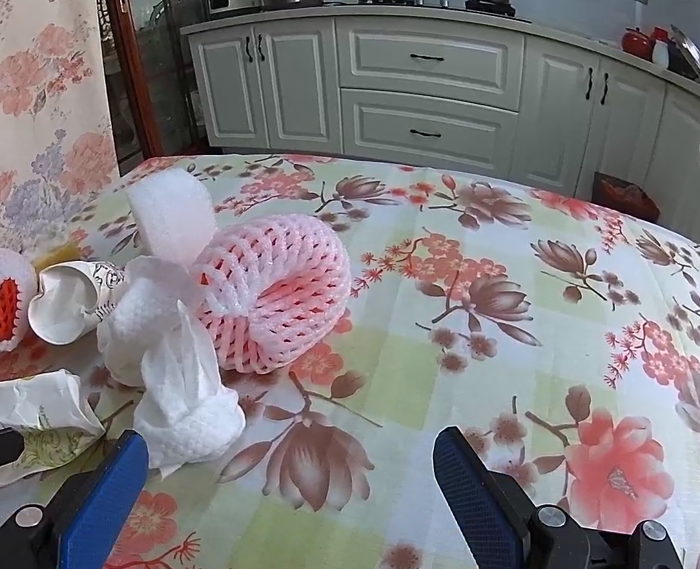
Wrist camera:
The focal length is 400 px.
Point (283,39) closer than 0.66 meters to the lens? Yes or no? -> No
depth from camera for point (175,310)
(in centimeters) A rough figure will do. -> 16 centimeters
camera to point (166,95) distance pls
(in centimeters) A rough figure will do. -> 185 centimeters
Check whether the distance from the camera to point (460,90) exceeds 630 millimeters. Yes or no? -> Yes
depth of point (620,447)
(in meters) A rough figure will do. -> 0.17 meters
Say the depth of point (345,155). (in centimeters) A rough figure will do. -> 175 centimeters
